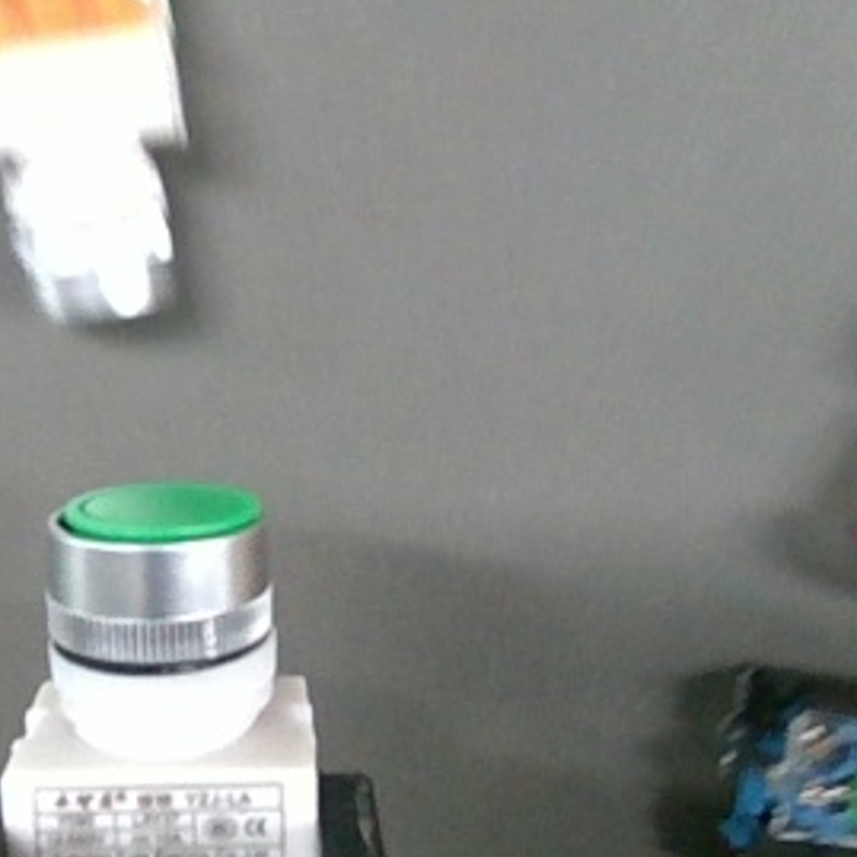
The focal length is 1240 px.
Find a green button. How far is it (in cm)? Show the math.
Location: (129, 514)
Opposite edges: (65, 512), (262, 512)
Size in the image = 262 - 65 = 197 px
True size ≈ 2.4 cm
Depth = focal length * true size / size in the image = 1240 * 2.4 / 197 = 15.1 cm
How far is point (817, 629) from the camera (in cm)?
24.9
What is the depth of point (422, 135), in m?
0.23
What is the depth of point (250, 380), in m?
0.24
